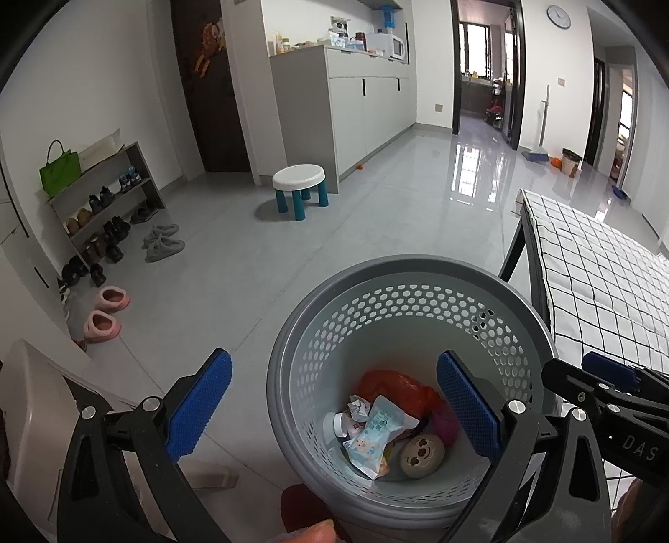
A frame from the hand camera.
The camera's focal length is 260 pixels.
Measured in 3D, the distance from the surface at (541,169) to the surface at (232,121) is 292.1cm.
Between the surface at (183,224) and the surface at (317,482), the more distant from the lens is the surface at (183,224).
The vector from the surface at (183,224) to the surface at (188,360) has a length of 101.2cm.
